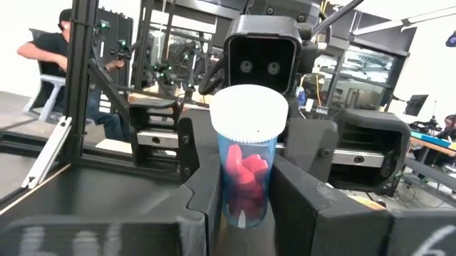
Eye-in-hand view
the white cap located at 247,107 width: 2.5 cm
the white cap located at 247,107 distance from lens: 7.6 cm
